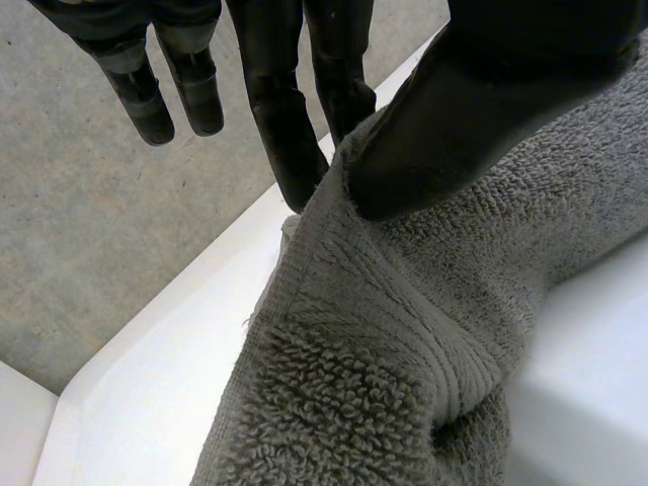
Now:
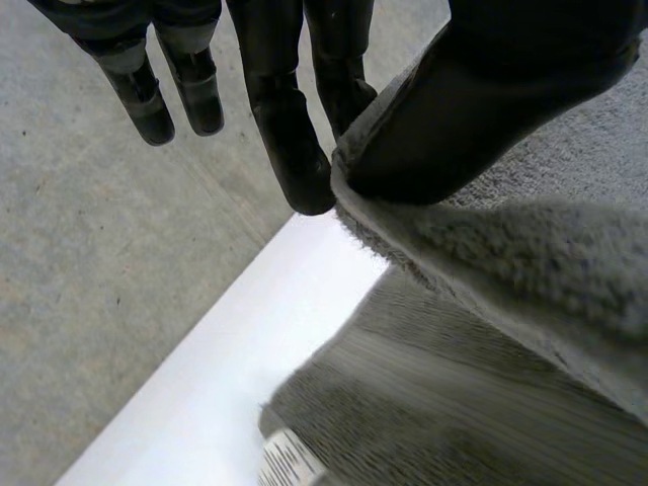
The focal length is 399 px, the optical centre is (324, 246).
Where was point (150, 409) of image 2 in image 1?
[203, 268]
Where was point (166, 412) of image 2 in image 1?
[214, 270]
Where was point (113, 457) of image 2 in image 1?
[176, 297]
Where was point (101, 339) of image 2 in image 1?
[170, 213]
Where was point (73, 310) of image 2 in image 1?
[150, 187]
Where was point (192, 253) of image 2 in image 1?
[245, 150]
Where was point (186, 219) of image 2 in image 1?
[242, 119]
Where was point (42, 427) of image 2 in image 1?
[129, 271]
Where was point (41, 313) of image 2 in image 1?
[126, 186]
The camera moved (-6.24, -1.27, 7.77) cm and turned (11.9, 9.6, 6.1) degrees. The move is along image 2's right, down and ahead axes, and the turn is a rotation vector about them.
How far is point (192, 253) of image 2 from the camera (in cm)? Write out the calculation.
Match in image 1: (245, 150)
Lens distortion: small
Corrected for the turn = (245, 150) rotated by (-11.9, -9.6, -6.1) degrees = (170, 245)
Parallax in x = 170 - 192 = -22 px
Pixels from centre = 170 - 324 = -154 px
Depth = (focal length * move right - pixels from centre * move ahead) / parallax = (399 * (-6.24) - (-154) * 7.77) / (-22) = (-2489.76 - (-1196.58)) / (-22) = -1293.18 / (-22) = 58.8 cm
